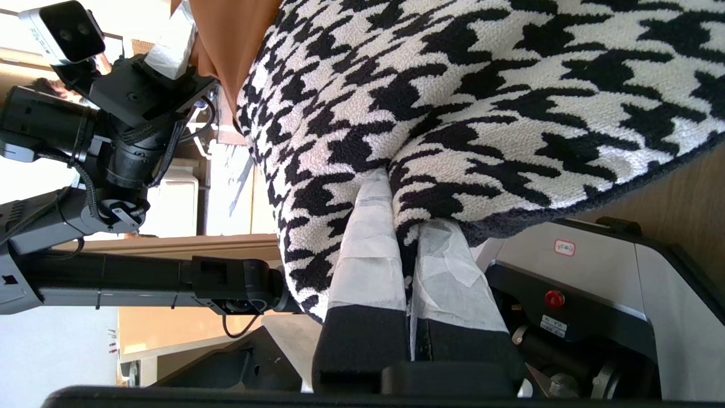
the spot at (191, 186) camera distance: 135.2in
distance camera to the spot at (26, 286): 16.8in
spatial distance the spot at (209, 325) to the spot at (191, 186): 103.3in
